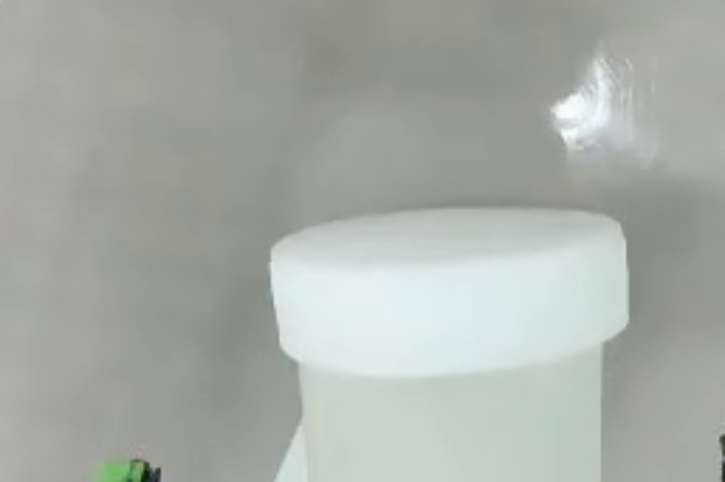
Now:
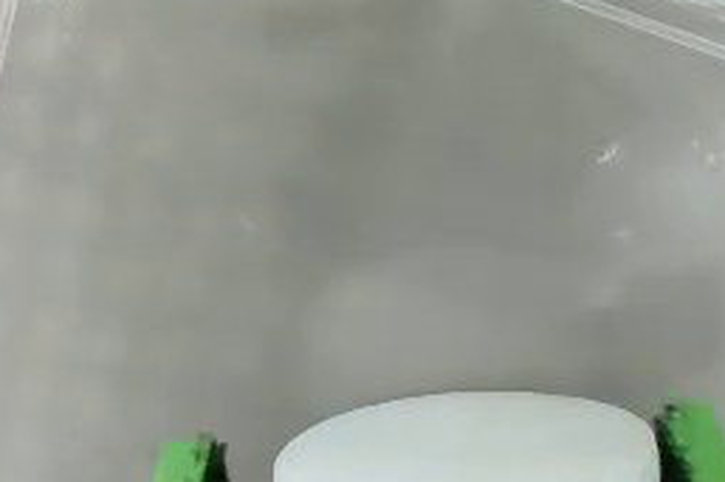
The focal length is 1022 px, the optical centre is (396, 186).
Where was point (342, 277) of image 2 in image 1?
[332, 96]
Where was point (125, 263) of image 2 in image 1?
[130, 85]
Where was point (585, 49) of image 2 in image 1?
out of view
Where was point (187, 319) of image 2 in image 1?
[186, 139]
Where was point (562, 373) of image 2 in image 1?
[537, 193]
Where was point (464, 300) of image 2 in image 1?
[445, 119]
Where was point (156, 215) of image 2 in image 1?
[161, 38]
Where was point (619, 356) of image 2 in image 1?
[589, 178]
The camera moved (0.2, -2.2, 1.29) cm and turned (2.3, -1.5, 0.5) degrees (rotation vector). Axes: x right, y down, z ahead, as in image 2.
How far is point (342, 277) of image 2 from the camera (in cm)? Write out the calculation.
In image 1: (332, 96)
Lens distortion: small
With the camera's turn undone = (332, 96) rotated by (-2.3, 1.5, -0.5) degrees = (358, 138)
Parallax in y = 138 - 277 = -139 px
Pixels from centre = 138 - 186 = -48 px
Depth = (focal length * move down - pixels from centre * move ahead) / parallax = (1022 * (-2.2) - (-48) * 1.29) / (-139) = (-2248.4 - (-61.92)) / (-139) = -2186.48 / (-139) = 15.7 cm
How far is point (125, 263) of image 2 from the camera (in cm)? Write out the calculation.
In image 1: (130, 85)
Lens distortion: small
With the camera's turn undone = (130, 85) rotated by (-2.3, 1.5, -0.5) degrees = (158, 129)
Parallax in y = 129 - 263 = -134 px
Pixels from centre = 129 - 186 = -57 px
Depth = (focal length * move down - pixels from centre * move ahead) / parallax = (1022 * (-2.2) - (-57) * 1.29) / (-134) = (-2248.4 - (-73.53)) / (-134) = -2174.87 / (-134) = 16.2 cm
